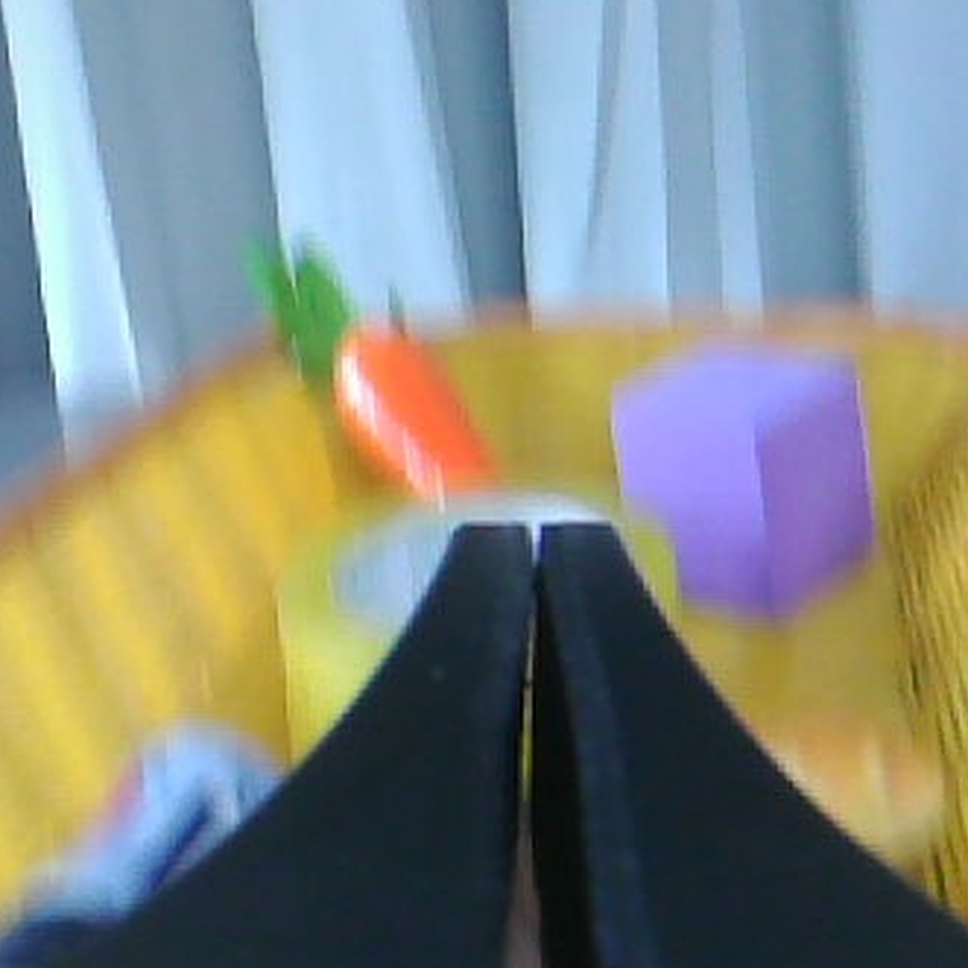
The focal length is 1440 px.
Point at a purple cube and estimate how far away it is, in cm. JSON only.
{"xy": [738, 443], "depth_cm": 44.7}
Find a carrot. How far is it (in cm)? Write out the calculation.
Position in the image: (402, 410)
Endpoints: (333, 400), (412, 340)
Apparent size = sqrt((412 - 333)**2 + (400 - 340)**2) = 99 px
Actual size ~ 3.9 cm
Depth = focal length * actual size / apparent size = 1440 * 3.9 / 99 = 56.7 cm
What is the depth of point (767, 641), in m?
0.439
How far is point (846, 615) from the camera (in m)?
0.450
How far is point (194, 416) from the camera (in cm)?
49.1
